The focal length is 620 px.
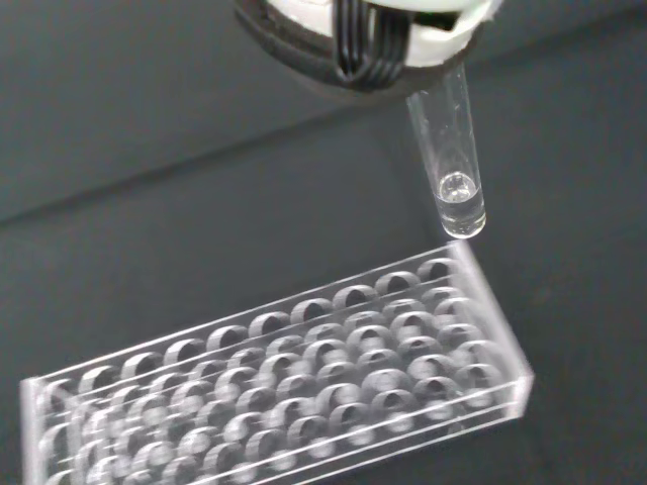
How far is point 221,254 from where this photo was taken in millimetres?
446

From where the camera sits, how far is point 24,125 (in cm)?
55.2

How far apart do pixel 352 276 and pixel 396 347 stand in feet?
0.195

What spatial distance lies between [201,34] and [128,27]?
7.9cm

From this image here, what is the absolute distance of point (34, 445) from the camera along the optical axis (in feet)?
1.071

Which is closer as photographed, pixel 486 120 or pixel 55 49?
pixel 486 120

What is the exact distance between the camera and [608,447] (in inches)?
13.25

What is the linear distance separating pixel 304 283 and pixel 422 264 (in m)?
0.080

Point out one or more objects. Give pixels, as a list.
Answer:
- test tube (452,162)

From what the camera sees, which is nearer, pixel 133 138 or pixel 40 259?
pixel 40 259

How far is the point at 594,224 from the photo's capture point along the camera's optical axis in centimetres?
40.4

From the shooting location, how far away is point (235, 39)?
56.0cm

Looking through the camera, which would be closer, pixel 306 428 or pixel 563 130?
pixel 306 428

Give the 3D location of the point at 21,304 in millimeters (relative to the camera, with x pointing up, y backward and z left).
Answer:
(-45, -456, 223)

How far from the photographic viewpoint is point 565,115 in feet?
1.485

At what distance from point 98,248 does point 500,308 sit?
295 mm

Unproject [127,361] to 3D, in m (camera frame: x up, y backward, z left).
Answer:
(-0.077, -0.407, 0.130)

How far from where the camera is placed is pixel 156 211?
0.476 m
